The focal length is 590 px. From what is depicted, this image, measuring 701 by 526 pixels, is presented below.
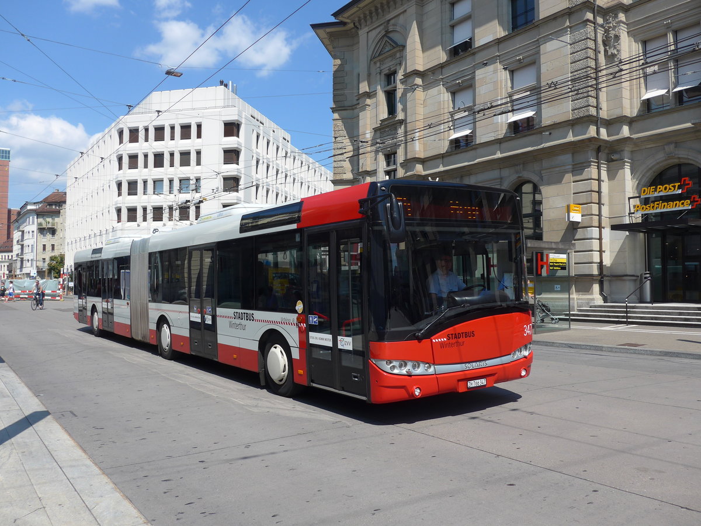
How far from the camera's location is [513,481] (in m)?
4.88

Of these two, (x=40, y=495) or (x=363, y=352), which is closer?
(x=40, y=495)

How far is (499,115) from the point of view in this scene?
88.4ft

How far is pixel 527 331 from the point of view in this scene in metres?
7.83

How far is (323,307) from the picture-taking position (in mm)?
7738

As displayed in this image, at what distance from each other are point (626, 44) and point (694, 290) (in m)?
9.99

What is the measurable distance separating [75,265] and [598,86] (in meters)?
20.9

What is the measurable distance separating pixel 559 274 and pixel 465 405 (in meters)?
18.3

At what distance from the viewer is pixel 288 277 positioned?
8586 mm

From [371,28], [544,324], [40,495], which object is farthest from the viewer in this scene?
[371,28]

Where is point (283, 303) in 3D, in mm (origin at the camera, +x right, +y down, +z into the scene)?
(-996, 599, 8719)

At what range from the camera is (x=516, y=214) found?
8.00m

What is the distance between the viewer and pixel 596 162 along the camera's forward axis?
23.5m

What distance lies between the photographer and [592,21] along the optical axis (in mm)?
23484

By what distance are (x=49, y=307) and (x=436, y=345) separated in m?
40.3

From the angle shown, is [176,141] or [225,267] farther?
[176,141]

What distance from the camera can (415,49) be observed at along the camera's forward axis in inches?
1222

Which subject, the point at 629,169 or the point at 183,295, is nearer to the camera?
the point at 183,295

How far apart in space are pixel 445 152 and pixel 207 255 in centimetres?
2070

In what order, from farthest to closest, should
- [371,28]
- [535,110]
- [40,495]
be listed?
1. [371,28]
2. [535,110]
3. [40,495]

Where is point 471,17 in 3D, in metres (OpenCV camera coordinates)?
(5.87, -11.93, 28.75)

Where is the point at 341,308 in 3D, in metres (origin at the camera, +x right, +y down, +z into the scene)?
(-0.11, 0.57, 7.38)

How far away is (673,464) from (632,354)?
949 cm
